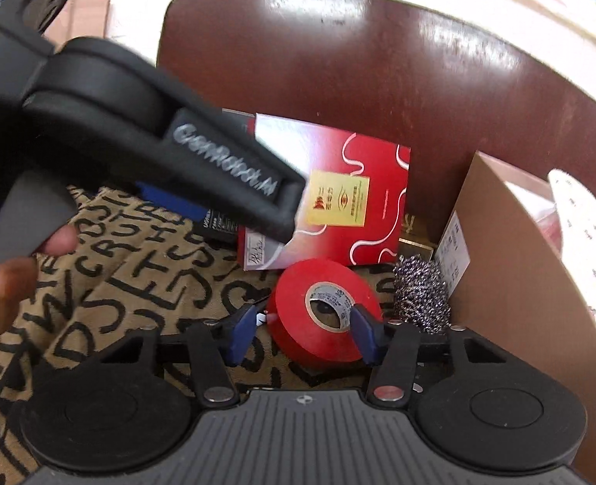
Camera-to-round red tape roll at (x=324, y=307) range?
7.5 in
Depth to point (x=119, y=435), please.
1.5 in
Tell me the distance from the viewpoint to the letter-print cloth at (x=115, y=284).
7.0 in
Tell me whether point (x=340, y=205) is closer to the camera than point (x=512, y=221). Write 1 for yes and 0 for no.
0
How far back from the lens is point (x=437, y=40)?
7.3 in
